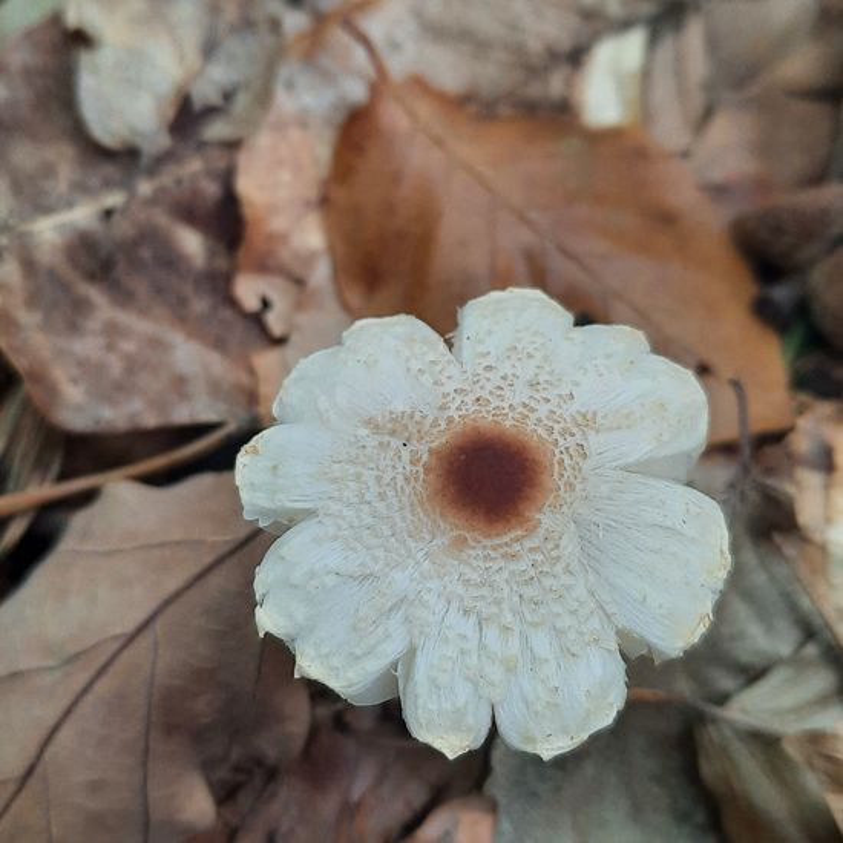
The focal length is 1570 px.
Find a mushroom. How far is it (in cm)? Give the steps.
Position in the image: (485, 520)
Opposite edges: (246, 515), (724, 524)
Size in pixels = √((724 - 246)² + (524 - 515)²) = 478 px
True size ≈ 4.4 cm
Distance = focal length × true size / size in pixels = 1570 × 4.4 / 478 = 14.5 cm
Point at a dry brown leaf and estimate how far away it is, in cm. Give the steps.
Position in the image: (543, 233)
Opposite edges: (336, 155), (773, 334)
Size in pixels = √((773 - 336)² + (334 - 155)²) = 472 px
True size ≈ 5.6 cm
Distance = focal length × true size / size in pixels = 1570 × 5.6 / 472 = 18.6 cm
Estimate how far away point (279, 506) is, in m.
0.147
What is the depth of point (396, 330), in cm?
15.2
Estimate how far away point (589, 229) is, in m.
0.185
